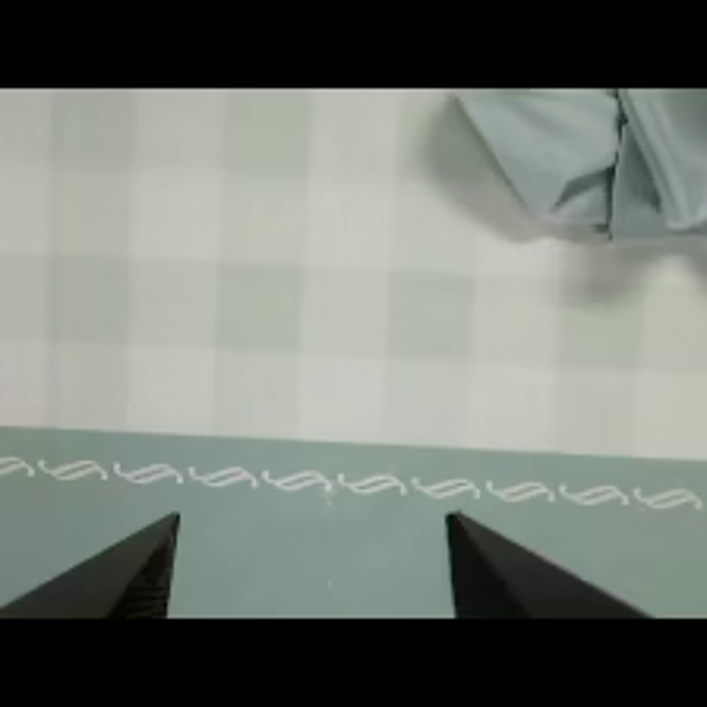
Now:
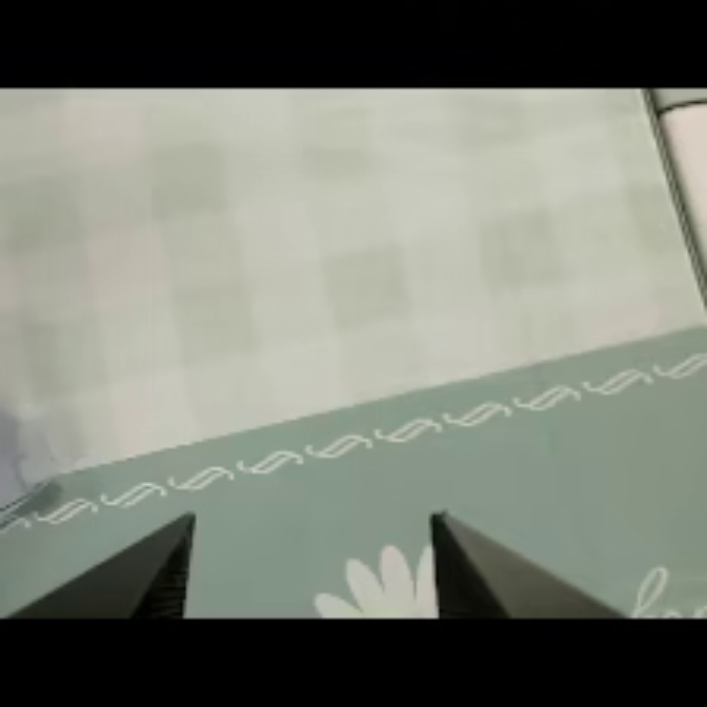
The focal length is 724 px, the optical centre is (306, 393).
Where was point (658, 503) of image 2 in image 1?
out of view
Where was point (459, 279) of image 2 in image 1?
[675, 354]
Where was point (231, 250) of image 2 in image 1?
[448, 256]
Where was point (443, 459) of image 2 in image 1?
[602, 536]
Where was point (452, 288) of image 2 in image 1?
[665, 363]
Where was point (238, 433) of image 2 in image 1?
[405, 455]
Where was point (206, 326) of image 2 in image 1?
[401, 333]
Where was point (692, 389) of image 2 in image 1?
out of view
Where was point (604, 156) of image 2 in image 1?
out of view
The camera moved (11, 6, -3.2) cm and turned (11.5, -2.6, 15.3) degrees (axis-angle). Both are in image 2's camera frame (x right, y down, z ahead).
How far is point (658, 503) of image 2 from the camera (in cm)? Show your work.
Same point in image 1: out of view, so can't triangulate
Depth: about 34.4 cm
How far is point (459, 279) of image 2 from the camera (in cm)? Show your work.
Same point in image 1: (675, 354)
Lens distortion: small
Without the rotation = (675, 354) rotated by (-11.5, 2.6, -15.3) degrees = (711, 396)
Parallax in x = 711 - 459 = 252 px
Pixels from centre = 711 - 306 = 405 px
Depth = (focal length * move right - pixels from centre * move ahead) / parallax = (724 * 11 - 405 * (-3.2)) / 252 = (7964 - (-1296)) / 252 = 9260 / 252 = 36.7 cm
